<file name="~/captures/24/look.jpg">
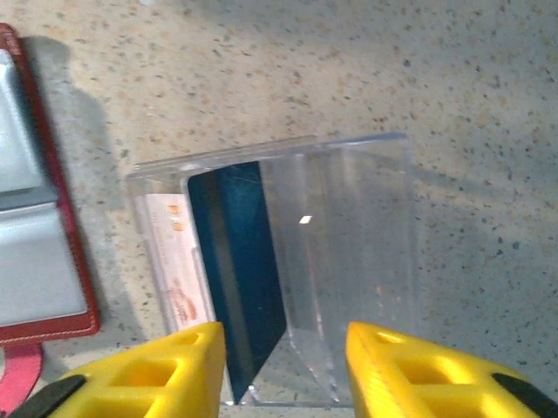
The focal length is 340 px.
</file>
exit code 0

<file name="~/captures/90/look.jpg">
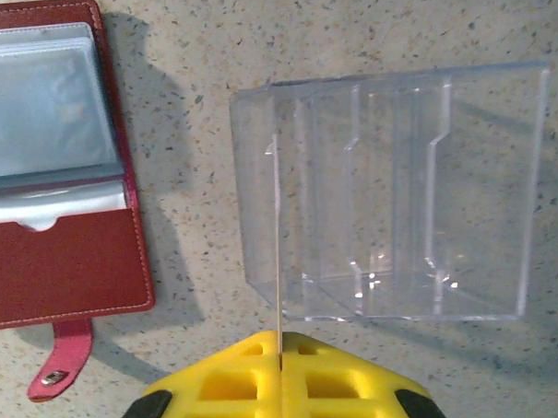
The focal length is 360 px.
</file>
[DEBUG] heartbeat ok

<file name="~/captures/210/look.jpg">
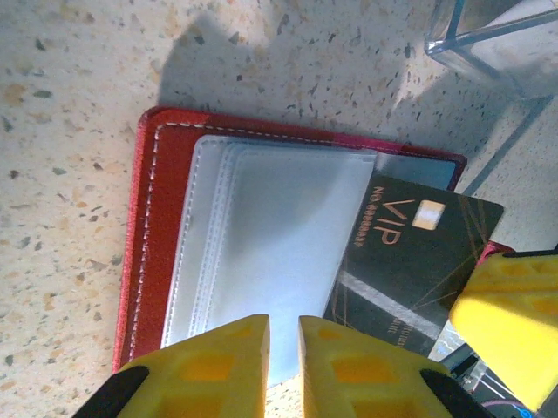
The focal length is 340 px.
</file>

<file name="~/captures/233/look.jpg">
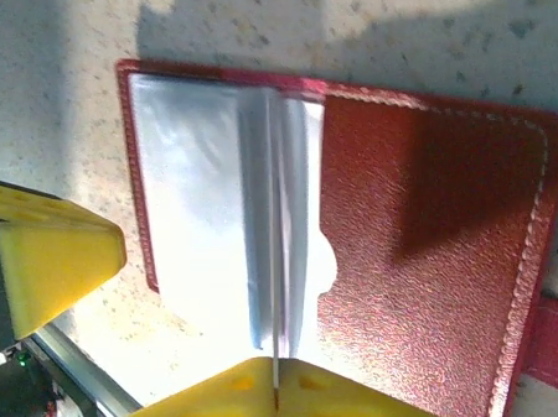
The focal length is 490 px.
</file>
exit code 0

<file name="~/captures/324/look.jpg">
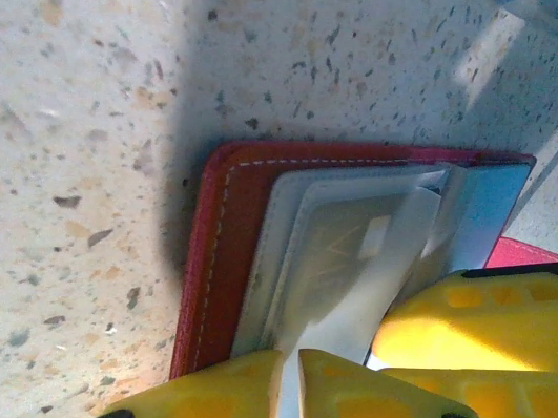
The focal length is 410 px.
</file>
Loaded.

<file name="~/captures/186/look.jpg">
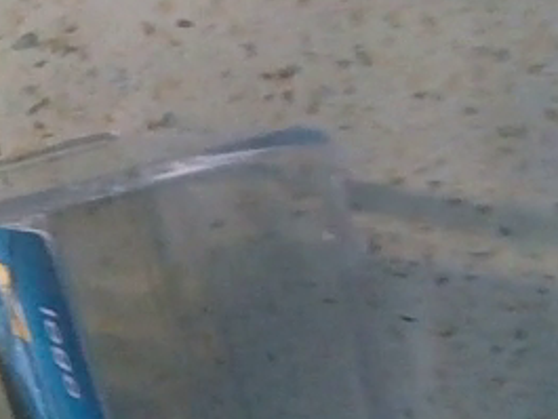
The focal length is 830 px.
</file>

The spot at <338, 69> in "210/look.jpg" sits 10.0 centimeters from the camera.
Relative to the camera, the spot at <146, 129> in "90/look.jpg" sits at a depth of 18.5 centimeters.
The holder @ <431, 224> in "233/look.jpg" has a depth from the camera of 11.3 centimeters.
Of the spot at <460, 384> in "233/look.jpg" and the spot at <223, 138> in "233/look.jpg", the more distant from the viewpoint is the spot at <223, 138> in "233/look.jpg".
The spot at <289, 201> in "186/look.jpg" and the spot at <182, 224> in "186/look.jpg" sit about 2.1 centimeters from each other.
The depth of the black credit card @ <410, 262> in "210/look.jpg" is 13.6 centimeters.
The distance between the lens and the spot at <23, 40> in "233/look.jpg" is 25.5 centimeters.
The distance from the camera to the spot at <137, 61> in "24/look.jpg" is 16.0 centimeters.
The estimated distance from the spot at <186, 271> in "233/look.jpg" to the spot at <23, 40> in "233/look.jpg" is 16.8 centimeters.
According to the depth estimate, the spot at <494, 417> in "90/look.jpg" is 23.8 centimeters from the camera.
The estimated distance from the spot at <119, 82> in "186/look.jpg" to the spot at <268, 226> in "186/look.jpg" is 3.8 centimeters.
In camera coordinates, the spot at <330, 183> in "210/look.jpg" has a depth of 11.0 centimeters.
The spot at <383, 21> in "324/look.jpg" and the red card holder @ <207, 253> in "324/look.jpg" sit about 5.5 centimeters from each other.
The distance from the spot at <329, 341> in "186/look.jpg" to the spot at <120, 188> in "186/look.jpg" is 5.0 centimeters.
